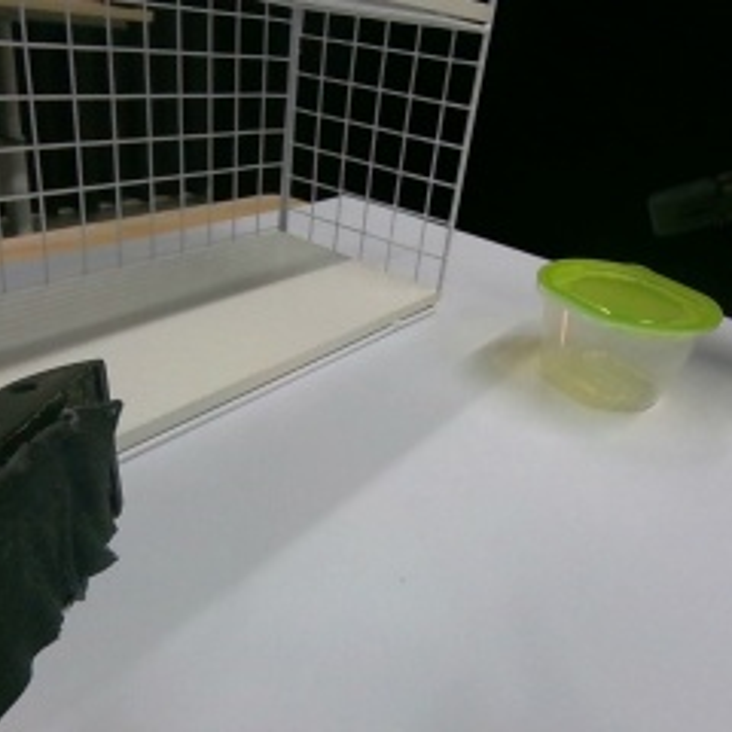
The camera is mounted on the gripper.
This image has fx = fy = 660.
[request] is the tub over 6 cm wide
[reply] Yes.
